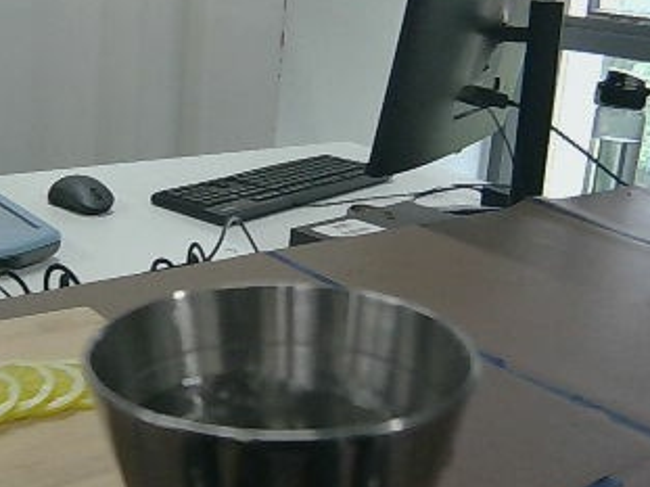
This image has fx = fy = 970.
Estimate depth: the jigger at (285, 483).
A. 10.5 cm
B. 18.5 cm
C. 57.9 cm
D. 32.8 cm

A

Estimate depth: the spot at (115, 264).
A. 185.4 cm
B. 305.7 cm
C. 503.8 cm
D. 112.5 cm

D

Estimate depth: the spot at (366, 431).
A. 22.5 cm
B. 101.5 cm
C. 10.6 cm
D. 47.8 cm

C

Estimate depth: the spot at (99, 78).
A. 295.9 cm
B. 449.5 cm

A

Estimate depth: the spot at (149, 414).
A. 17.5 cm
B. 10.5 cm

B

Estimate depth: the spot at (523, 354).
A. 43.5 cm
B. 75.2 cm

B

